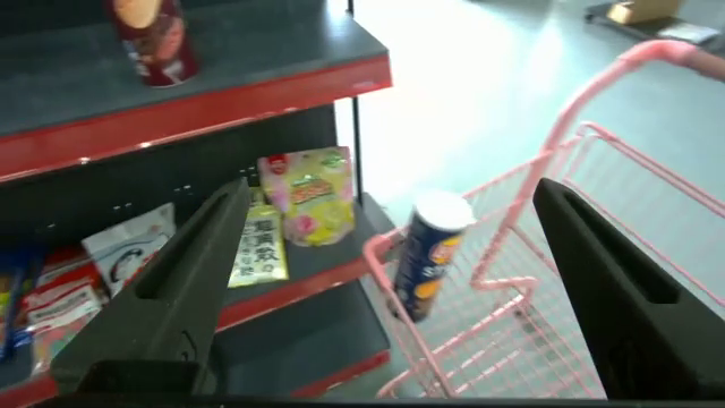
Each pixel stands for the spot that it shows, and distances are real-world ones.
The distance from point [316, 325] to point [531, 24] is 282.0 cm.
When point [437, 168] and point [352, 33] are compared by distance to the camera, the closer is point [352, 33].
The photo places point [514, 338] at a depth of 112.1 cm.
